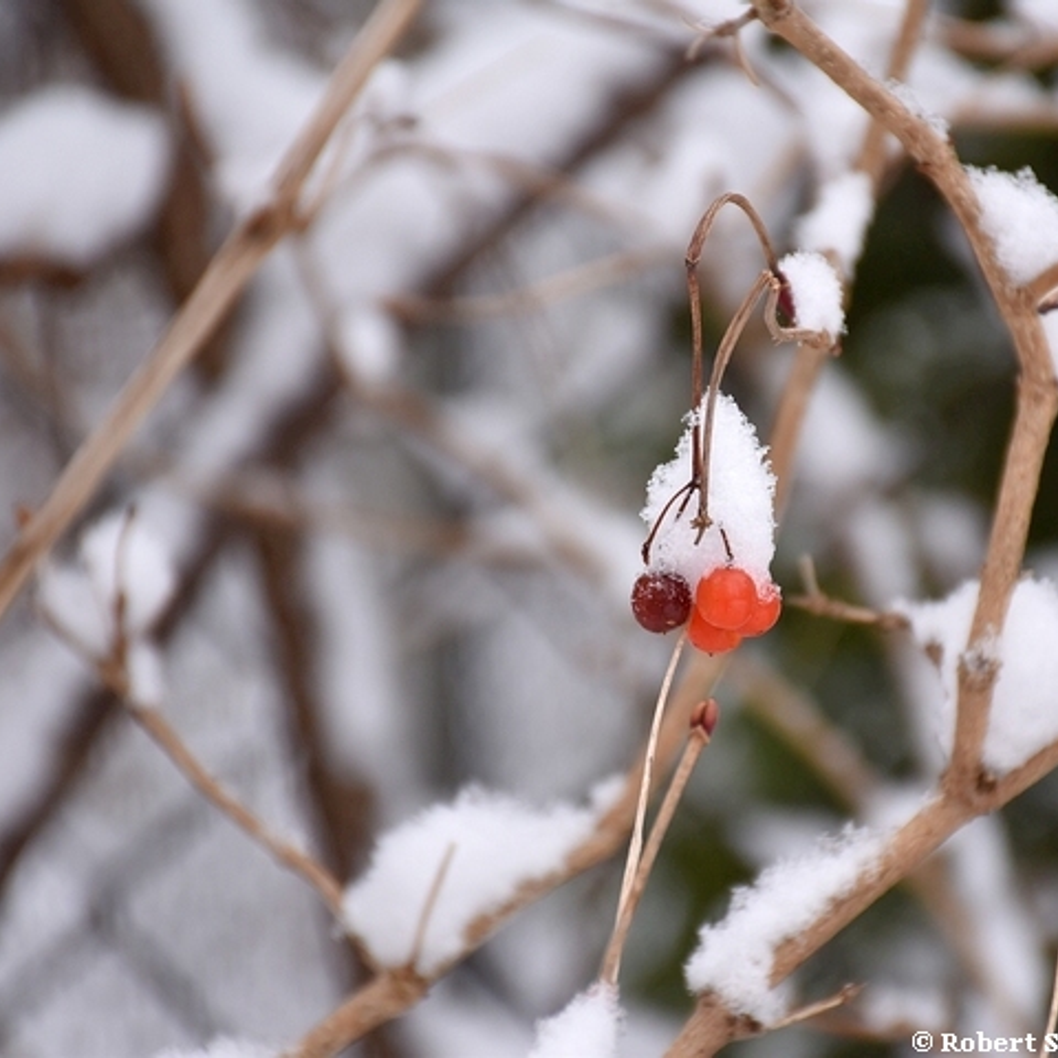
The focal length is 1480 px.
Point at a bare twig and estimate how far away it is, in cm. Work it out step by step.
Location: (640, 812)
Edge pixels: (609, 979), (679, 635)
Apparent size = sqrt((679 - 609)^2 + (979 - 635)^2) = 351 px
Physical size: about 4.5 cm
Distance = focal length * physical size / apparent size = 1480 * 4.5 / 351 = 19.0 cm
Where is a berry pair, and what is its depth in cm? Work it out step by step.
Location: (706, 607)
Edge pixels: (633, 602), (779, 611)
Apparent size = sqrt((779 - 633)^2 + (611 - 602)^2) = 146 px
Physical size: about 1.9 cm
Distance = focal length * physical size / apparent size = 1480 * 1.9 / 146 = 19.3 cm
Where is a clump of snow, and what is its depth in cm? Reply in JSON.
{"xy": [1054, 677], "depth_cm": 20.0}
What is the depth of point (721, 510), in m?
0.19
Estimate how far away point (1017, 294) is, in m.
0.18
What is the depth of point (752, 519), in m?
0.18
